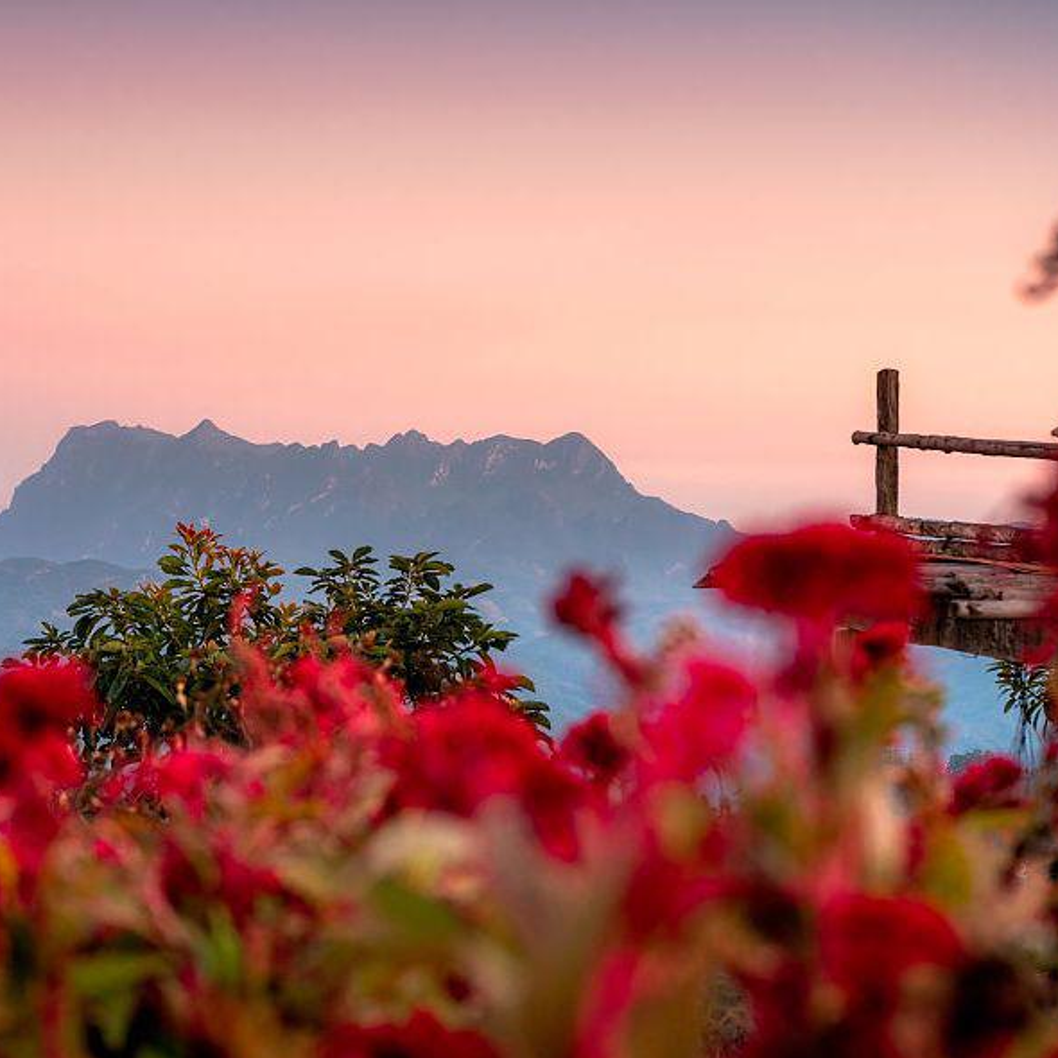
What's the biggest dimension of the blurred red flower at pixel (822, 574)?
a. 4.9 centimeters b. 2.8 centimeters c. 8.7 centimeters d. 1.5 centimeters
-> c. 8.7 centimeters
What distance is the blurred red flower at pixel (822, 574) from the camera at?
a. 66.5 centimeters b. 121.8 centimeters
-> a. 66.5 centimeters
